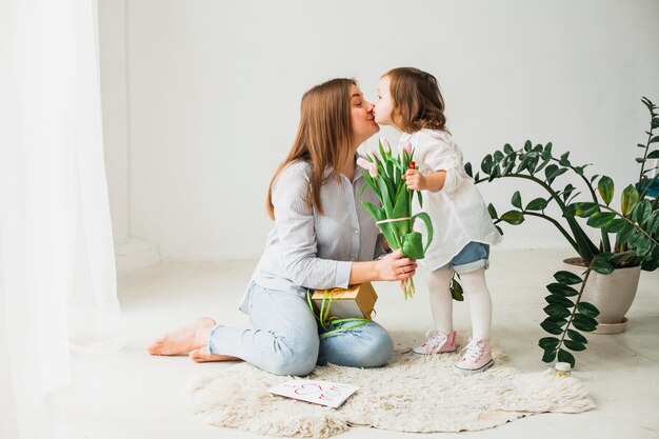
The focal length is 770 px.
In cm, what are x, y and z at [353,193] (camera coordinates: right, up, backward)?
(8, 8, -247)

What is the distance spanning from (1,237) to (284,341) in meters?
0.90

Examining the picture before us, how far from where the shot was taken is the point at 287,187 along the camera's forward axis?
240 centimetres

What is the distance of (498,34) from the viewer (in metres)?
4.44

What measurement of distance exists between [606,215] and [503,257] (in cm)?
199

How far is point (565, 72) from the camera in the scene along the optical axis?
4.52 m

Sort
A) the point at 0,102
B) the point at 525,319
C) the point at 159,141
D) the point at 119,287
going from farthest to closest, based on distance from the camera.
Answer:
the point at 159,141, the point at 119,287, the point at 525,319, the point at 0,102

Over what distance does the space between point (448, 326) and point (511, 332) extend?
0.39m

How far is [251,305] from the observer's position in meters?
2.47

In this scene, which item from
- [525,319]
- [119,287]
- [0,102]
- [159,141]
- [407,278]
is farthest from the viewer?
[159,141]

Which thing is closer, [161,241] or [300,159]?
[300,159]

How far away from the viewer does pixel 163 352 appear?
2514 millimetres

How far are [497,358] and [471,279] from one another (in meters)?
0.27

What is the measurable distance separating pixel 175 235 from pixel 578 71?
2519 mm

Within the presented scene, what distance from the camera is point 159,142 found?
13.9ft

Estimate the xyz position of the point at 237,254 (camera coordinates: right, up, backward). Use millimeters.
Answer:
(-525, -198, -4410)

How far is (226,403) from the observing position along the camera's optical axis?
2.01 metres

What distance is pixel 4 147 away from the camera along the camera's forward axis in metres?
1.67

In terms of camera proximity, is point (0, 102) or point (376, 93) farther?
point (376, 93)

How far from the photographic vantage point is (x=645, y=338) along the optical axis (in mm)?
2684

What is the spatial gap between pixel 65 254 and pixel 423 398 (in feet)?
4.00

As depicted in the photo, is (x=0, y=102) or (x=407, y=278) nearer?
(x=0, y=102)

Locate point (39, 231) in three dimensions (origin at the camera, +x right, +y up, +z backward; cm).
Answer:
(-71, -3, -190)
